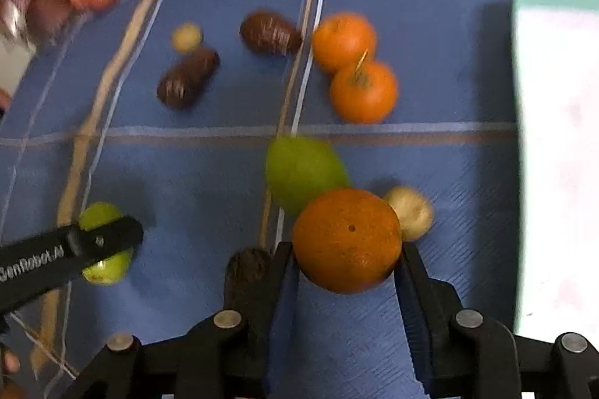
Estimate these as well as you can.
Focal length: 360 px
> If the camera turned away from the pale round fruit located at 414,211 by mistake, from which edge of the view would the pale round fruit located at 414,211 leave, right or left?
Right.
> Does the pale round fruit located at 414,211 lie within pixel columns width / 2 to width?
Yes.
